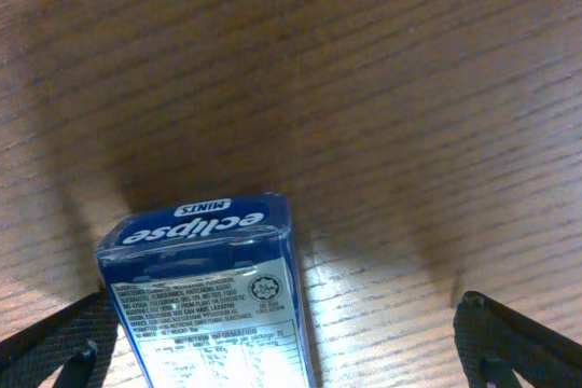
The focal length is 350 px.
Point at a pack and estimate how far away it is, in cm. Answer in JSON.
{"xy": [198, 271], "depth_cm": 6.9}
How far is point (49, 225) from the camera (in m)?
0.086
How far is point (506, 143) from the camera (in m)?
0.081
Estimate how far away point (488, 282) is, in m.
0.096
